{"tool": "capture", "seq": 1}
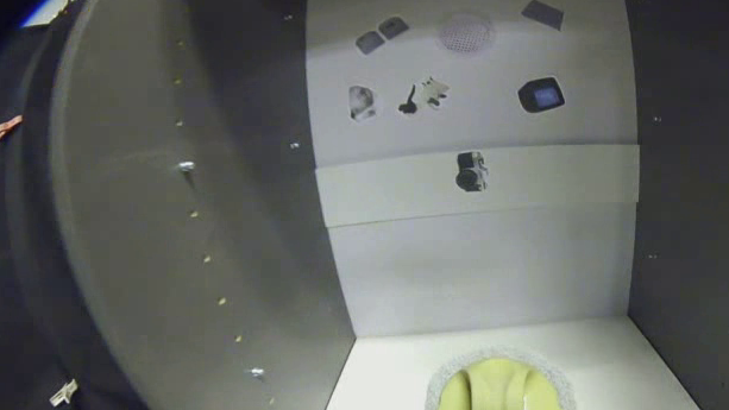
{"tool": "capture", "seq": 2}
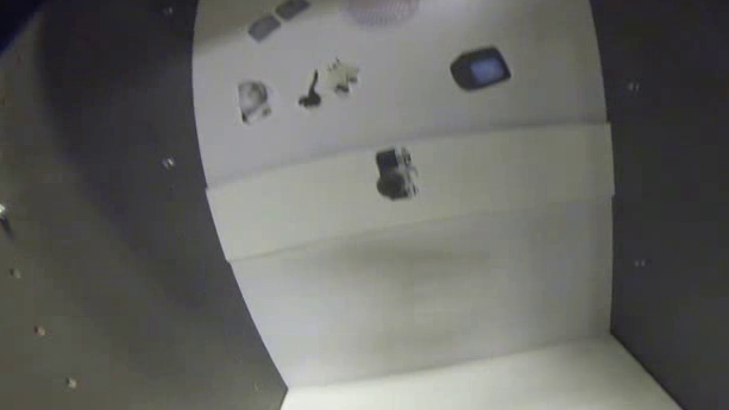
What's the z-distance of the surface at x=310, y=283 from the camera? 0.332 m, roughly.
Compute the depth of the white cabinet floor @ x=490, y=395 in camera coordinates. The white cabinet floor @ x=490, y=395 sits about 0.274 m away.
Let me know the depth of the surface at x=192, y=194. About 0.306 m from the camera.
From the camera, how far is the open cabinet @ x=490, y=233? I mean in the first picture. The camera is 0.397 m from the open cabinet @ x=490, y=233.
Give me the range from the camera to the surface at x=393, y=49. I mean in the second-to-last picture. Close to 0.390 m.
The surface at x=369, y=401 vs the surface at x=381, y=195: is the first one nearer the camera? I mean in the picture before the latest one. Yes.
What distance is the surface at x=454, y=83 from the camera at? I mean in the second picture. I'd say 0.293 m.
